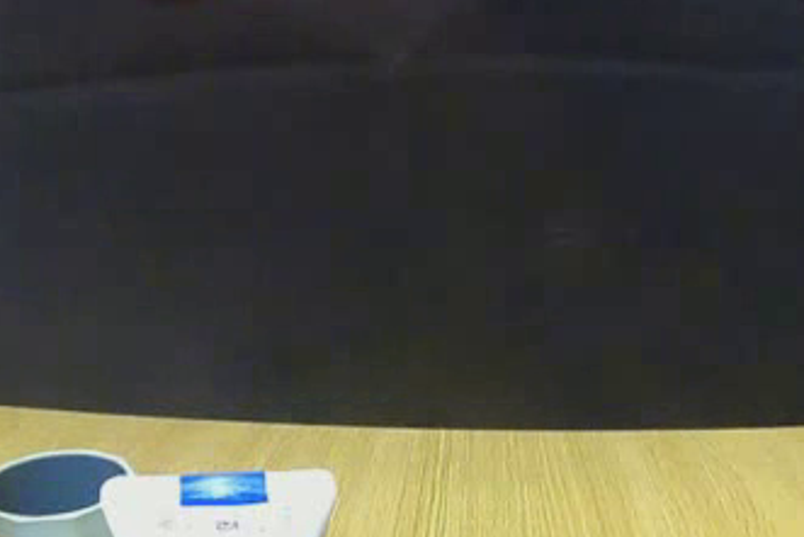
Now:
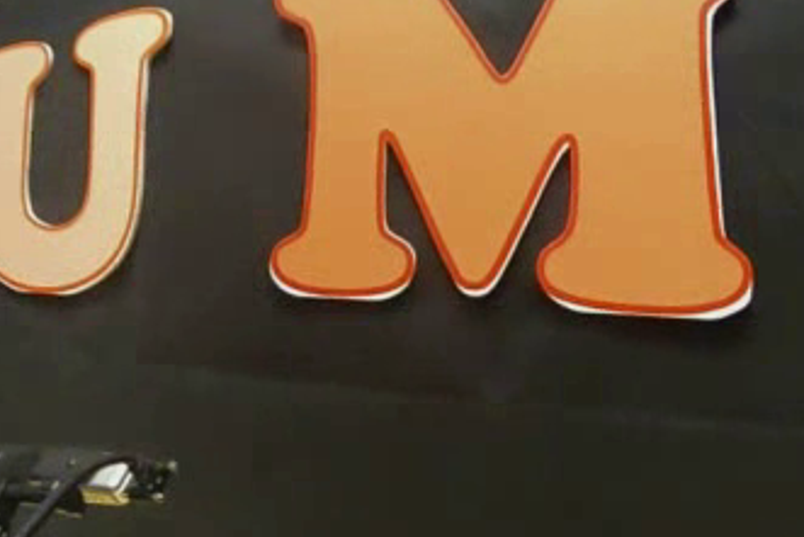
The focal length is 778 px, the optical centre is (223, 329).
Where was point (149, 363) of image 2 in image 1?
[9, 93]
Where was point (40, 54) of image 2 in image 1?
out of view
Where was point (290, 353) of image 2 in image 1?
[163, 50]
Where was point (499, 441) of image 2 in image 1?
[411, 108]
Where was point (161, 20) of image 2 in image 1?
out of view
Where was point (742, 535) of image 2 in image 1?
[689, 187]
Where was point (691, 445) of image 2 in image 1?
[618, 93]
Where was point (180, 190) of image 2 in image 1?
out of view
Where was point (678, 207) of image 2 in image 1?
out of view
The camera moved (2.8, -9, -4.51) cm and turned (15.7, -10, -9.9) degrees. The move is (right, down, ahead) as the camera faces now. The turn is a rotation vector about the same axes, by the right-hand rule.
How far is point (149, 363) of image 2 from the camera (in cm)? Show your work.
Match in image 1: (9, 93)
Lens distortion: too large to triangulate
Depth by eye ≈ 68.3 cm
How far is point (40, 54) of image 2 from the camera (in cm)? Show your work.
Match in image 1: out of view, so can't triangulate
Depth by eye ≈ 75.3 cm
